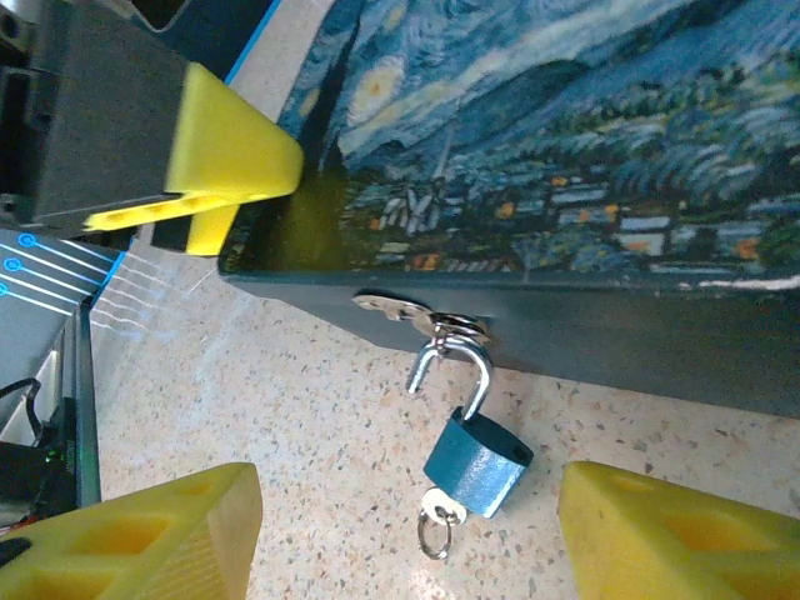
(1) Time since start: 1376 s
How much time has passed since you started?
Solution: 1376 seconds have passed since the start.
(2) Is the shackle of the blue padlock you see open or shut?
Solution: The padlock's shackle is open.
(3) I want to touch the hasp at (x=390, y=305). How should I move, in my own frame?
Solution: 4 mm to the left, then 23 mm up, then 32 mm forward
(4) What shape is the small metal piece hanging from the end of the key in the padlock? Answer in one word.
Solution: Ring
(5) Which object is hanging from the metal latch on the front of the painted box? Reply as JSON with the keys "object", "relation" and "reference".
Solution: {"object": "padlock", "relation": "hanging from", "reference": "metal latch"}
